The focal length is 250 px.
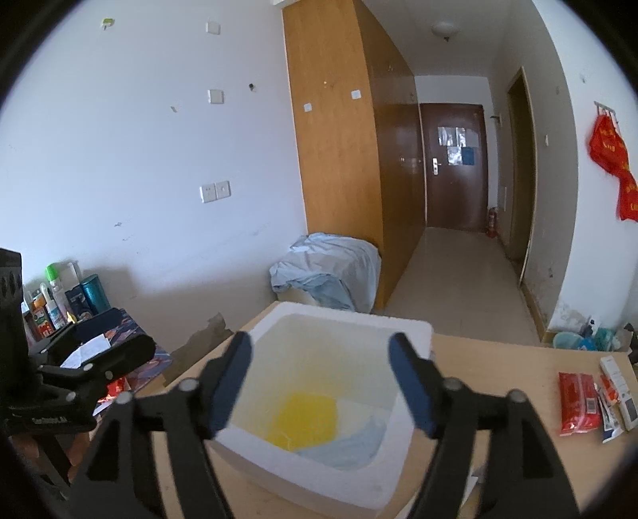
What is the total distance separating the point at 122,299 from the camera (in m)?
0.74

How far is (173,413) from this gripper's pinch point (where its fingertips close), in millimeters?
86

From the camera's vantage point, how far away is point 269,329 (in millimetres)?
252

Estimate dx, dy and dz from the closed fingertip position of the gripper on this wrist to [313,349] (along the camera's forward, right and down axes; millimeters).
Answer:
(149, -9, 55)

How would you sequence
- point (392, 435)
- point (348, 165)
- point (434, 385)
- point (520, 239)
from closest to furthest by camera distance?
point (434, 385), point (392, 435), point (348, 165), point (520, 239)

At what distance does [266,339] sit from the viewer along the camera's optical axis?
0.25 meters

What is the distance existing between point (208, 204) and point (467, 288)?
207.5cm

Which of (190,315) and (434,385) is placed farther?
(190,315)

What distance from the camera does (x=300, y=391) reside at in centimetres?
28.7

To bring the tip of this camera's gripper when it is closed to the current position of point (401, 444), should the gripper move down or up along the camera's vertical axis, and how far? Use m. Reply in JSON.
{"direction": "down", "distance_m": 0.068}

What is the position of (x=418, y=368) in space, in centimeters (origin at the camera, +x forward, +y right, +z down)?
(8.7, 3.9, 3.8)

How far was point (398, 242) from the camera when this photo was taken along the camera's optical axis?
198.0 cm

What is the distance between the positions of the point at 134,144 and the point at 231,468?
110.0 cm

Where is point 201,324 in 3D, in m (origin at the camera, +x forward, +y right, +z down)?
(1.114, -0.598, 0.266)

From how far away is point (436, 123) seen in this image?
2882mm

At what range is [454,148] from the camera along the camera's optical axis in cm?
292.3

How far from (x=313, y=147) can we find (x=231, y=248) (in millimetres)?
888

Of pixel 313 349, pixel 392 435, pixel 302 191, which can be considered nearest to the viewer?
pixel 392 435

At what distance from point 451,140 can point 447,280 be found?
2330 millimetres

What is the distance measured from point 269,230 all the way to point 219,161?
54.3 cm

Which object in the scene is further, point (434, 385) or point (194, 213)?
point (194, 213)

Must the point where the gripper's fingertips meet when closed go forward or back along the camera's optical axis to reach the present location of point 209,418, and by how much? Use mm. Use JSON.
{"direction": "back", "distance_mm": 66}

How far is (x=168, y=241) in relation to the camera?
91.5 centimetres

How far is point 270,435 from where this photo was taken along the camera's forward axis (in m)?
0.24

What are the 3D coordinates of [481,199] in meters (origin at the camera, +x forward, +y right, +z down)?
(3.010, 2.464, -1.099)

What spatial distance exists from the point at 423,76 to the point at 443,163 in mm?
1469
